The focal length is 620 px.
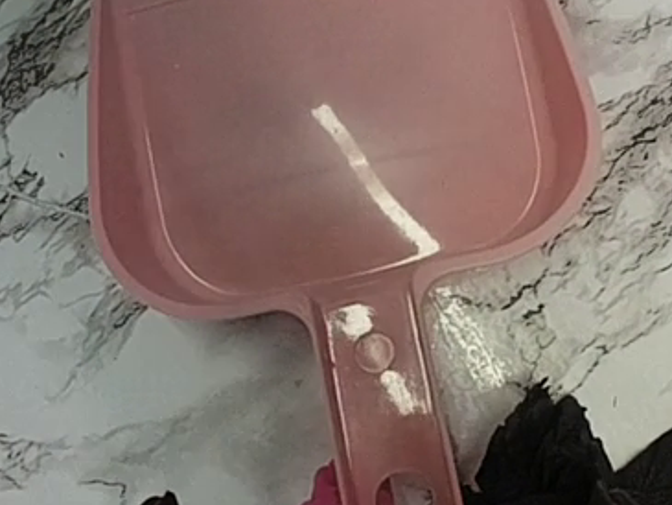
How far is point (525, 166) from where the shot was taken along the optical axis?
17.5cm

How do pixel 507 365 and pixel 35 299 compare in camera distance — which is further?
pixel 35 299

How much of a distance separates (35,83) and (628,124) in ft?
0.66

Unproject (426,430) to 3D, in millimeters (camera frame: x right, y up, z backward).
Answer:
(21, -41, -140)

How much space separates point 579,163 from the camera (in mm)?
160

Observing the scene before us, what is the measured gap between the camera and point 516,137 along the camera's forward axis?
0.580ft

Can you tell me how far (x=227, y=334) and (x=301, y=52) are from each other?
89 millimetres

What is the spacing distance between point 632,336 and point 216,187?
13.3 cm

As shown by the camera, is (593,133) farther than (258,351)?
No

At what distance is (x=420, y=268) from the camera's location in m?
0.15

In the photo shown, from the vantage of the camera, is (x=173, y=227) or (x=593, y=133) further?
(x=173, y=227)

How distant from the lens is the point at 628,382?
0.546 feet

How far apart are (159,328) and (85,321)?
0.03 meters

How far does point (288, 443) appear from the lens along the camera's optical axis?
177 millimetres

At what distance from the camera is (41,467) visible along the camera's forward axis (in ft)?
0.61

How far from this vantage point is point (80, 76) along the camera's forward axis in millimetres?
199

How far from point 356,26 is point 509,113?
55 mm

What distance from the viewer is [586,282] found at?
0.562 feet

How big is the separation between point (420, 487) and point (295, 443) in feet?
0.16

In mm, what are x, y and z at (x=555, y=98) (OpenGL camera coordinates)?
(64, 45, -171)

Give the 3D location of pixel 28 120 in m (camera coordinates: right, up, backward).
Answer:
(-0.110, 0.045, -0.200)
